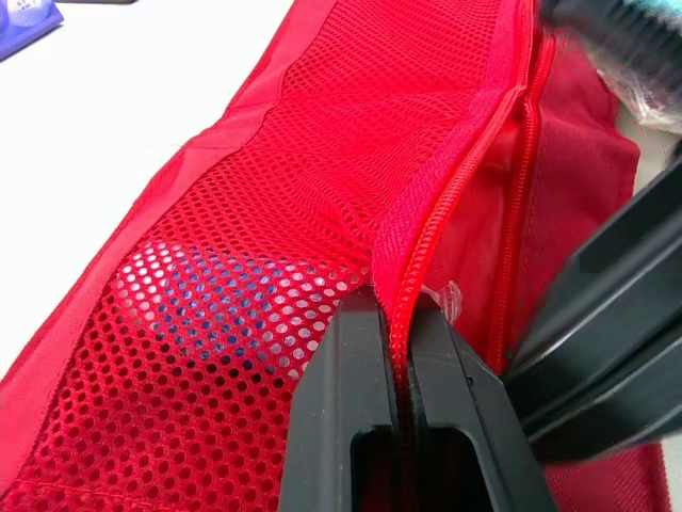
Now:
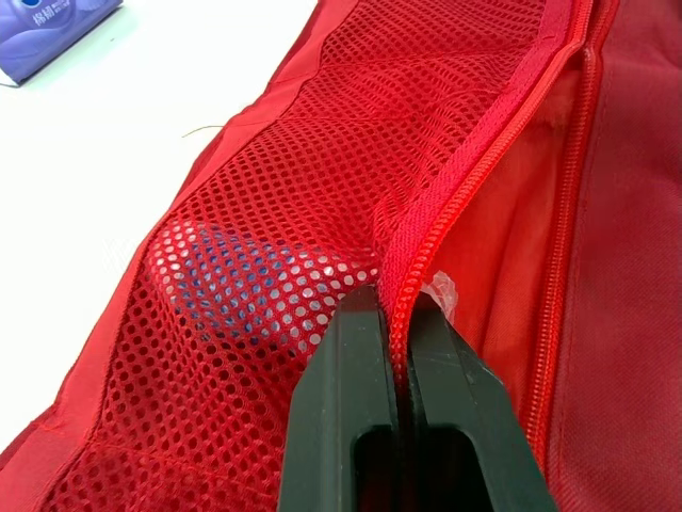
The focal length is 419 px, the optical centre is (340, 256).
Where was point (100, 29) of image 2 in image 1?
[39, 46]
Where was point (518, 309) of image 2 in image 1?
hidden
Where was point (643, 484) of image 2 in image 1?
out of view
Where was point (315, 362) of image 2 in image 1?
on the gripper
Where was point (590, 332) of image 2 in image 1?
hidden
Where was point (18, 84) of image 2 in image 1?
out of view
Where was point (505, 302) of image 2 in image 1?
hidden
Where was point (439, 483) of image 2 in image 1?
on the gripper
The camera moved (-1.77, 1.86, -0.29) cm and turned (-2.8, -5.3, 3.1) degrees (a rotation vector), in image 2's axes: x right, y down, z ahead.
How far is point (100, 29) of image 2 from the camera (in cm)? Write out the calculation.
Same point in image 1: (39, 46)
Lens distortion: small
Corrected for the turn = (39, 46) rotated by (2.8, 5.3, -3.1) degrees = (77, 49)
Parallax in x = 77 − 100 = -23 px
Pixels from centre = 77 − 340 = -263 px
Depth = (focal length × move right − pixels from centre × move ahead) ÷ parallax = (419 × (-1.77) − (-263) × (-0.29)) ÷ (-23) = (-741.63 − 76.27) ÷ (-23) = -817.9 ÷ (-23) = 35.6 cm
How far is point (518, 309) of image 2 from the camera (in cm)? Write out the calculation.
Same point in image 1: hidden, so can't triangulate
Depth by eye ≈ 10.8 cm
